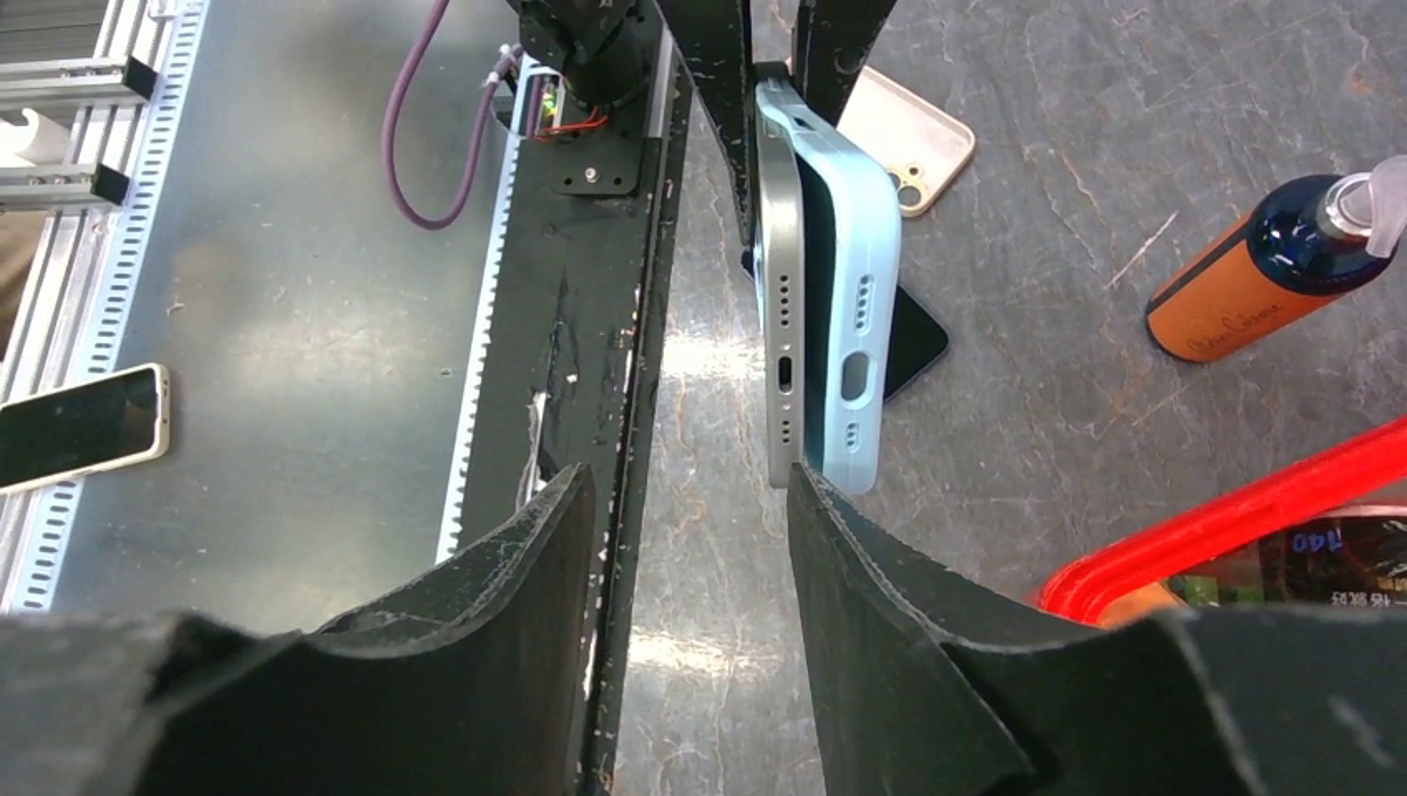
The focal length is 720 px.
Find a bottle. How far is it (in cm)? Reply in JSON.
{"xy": [1306, 249], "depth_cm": 30.8}
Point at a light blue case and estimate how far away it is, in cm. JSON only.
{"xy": [842, 431], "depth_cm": 14.6}
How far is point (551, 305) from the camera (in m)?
0.535
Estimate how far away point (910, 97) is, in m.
0.505
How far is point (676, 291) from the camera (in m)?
0.520
